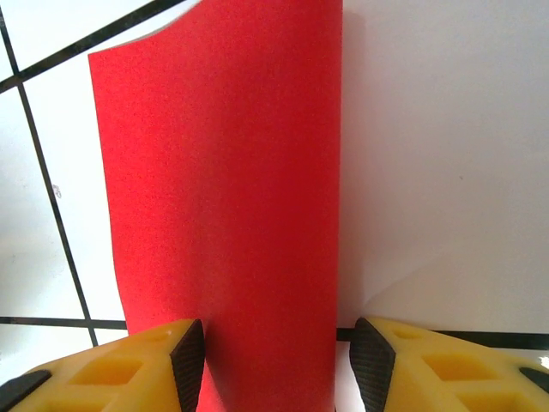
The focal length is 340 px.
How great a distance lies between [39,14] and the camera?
116mm

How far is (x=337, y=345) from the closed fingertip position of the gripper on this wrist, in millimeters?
17

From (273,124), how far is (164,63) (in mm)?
41

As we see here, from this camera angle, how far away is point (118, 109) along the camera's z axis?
109mm

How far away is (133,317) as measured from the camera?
0.13 meters

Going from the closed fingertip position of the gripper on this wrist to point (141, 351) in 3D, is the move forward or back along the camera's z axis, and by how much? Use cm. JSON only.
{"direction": "back", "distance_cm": 2.2}

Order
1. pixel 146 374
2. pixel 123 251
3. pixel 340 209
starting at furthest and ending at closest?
pixel 123 251, pixel 340 209, pixel 146 374

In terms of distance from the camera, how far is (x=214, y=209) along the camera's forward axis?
0.10 meters

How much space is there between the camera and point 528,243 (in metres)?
0.07

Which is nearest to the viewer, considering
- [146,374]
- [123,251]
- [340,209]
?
[146,374]

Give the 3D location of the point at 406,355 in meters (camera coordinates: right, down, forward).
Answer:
(0.026, 0.029, 0.067)

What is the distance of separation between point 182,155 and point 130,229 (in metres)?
0.04

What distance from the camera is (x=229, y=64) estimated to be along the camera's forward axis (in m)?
0.08

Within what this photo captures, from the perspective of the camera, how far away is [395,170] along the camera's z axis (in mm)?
79

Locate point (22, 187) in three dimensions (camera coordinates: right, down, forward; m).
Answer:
(-0.105, -0.009, 0.140)

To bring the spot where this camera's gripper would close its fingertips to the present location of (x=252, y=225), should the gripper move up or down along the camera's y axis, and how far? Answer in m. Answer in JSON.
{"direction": "up", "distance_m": 0.030}

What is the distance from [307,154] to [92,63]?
8.2 centimetres

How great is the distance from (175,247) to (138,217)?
0.061 ft

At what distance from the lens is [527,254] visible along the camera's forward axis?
7.2cm

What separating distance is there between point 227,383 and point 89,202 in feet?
0.27

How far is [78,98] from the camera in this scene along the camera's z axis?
4.58 inches

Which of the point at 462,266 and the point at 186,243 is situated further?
the point at 186,243

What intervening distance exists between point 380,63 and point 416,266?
0.158ft

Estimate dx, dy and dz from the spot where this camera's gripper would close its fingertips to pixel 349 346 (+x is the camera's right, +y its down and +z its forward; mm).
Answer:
(19, 4, 1)

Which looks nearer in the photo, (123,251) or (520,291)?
(520,291)

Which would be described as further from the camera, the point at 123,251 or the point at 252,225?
the point at 123,251

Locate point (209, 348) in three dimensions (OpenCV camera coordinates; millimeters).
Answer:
(-20, 43, 103)
